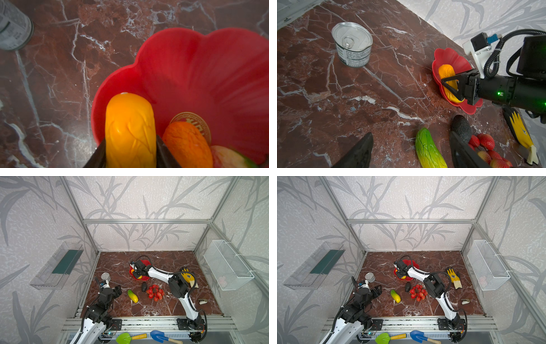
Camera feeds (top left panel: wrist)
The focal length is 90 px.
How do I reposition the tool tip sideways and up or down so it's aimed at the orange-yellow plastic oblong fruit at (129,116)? left: 0.0 centimeters and up: 3.8 centimeters
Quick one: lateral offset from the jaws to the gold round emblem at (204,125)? right: 10.7 centimeters
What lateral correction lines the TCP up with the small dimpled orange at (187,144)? right: 6.0 centimeters
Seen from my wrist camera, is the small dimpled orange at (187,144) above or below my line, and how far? down: 0.8 centimeters
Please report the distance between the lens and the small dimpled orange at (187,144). 9.8 centimeters
